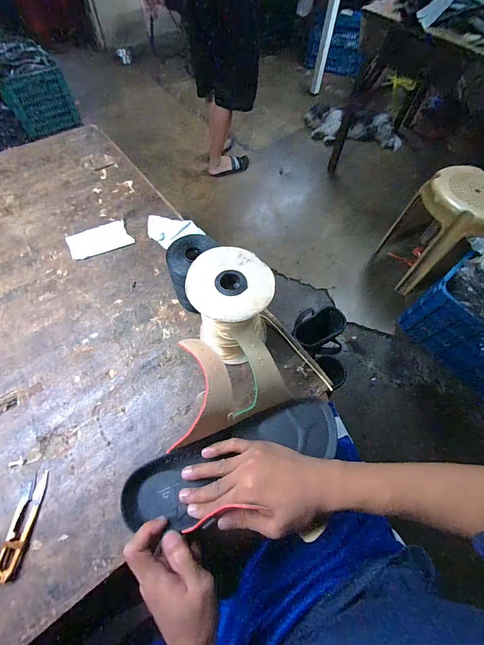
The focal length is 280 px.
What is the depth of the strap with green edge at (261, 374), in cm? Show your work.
Opposite edges: (248, 327), (248, 418)
Real span ≈ 11.2 cm
Span in the image = 418 − 327 = 91 px
Depth = focal length × real span ÷ span in the image = 280 × 11.2 ÷ 91 = 34.5 cm
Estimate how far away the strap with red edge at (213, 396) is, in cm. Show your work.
Opposite edges: (196, 338), (184, 446)
Real span ≈ 13.3 cm
Span in the image = √((196 − 184)² + (446 − 338)²) = 109 px
Depth = focal length × real span ÷ span in the image = 280 × 13.3 ÷ 109 = 34.2 cm
